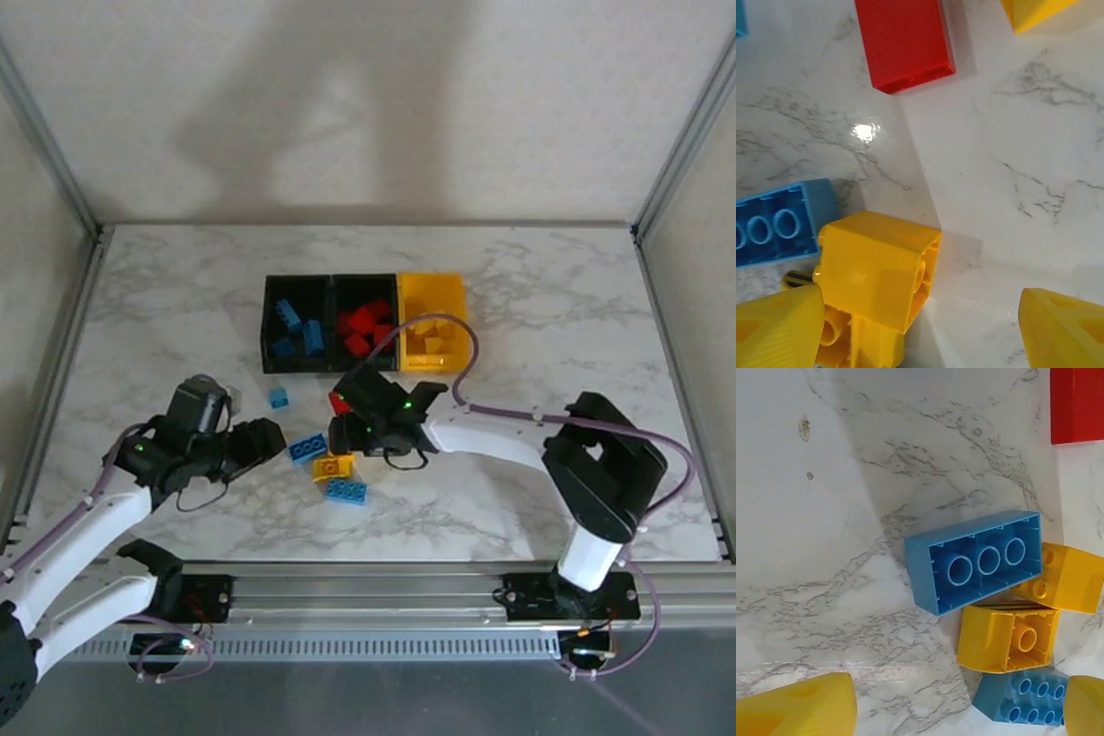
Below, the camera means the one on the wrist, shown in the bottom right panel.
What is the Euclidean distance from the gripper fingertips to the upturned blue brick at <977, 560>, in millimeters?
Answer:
75
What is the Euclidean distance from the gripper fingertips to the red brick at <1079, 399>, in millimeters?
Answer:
163
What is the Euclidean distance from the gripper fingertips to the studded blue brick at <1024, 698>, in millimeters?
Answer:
124
